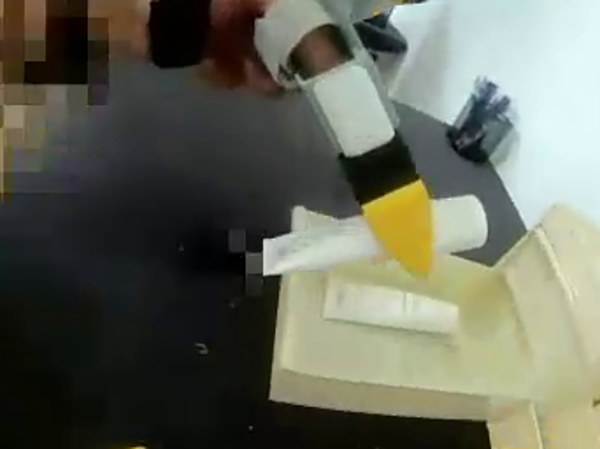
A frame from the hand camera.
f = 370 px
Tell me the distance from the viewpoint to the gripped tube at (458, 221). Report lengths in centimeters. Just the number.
16.7
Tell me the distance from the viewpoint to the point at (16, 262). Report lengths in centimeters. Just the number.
22.0
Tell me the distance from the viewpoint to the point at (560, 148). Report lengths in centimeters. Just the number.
47.5
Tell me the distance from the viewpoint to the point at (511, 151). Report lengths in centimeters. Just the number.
59.2
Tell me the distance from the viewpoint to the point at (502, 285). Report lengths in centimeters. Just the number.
28.9
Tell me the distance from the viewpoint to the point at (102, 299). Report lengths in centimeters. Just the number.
22.8
